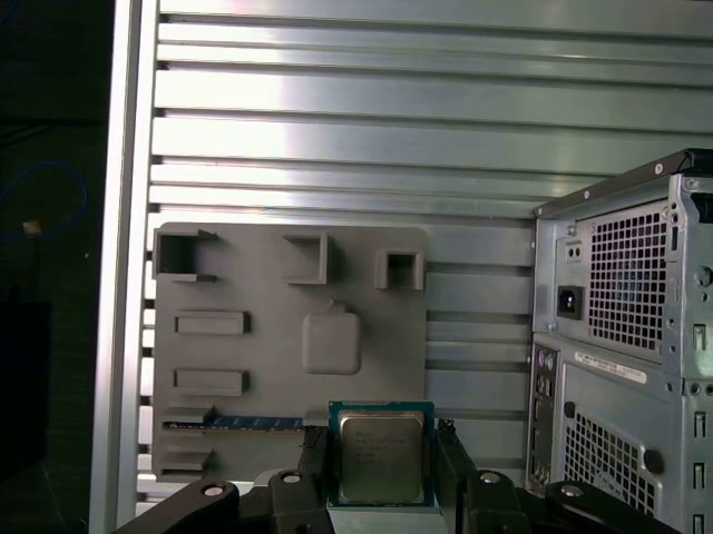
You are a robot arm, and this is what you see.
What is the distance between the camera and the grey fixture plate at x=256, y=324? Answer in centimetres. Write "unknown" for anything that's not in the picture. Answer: 35.5
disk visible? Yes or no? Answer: no
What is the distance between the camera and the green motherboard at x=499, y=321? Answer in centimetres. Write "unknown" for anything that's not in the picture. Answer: unknown
